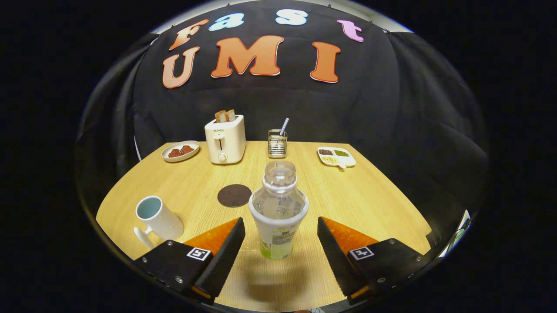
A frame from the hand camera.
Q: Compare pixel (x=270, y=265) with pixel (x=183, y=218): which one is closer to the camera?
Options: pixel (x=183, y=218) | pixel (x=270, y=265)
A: pixel (x=270, y=265)
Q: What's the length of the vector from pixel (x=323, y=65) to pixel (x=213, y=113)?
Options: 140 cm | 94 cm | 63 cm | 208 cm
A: 63 cm
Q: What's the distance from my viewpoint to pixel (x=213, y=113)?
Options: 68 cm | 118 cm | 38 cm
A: 68 cm
